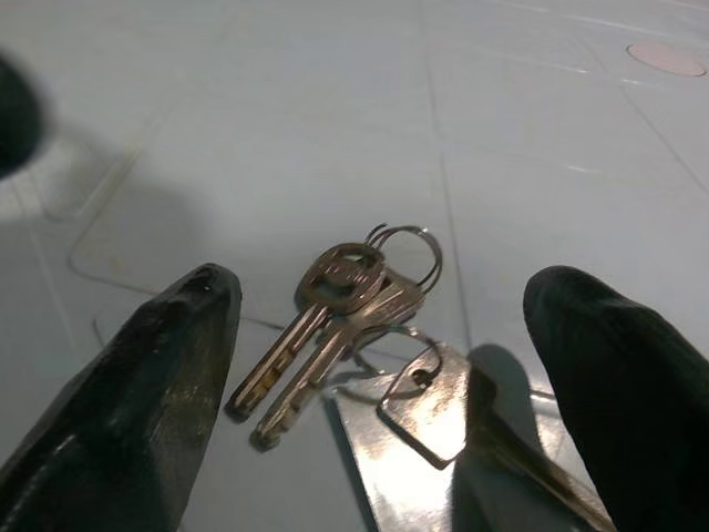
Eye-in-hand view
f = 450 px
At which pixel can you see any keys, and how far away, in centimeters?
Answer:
(x=338, y=321), 11 cm
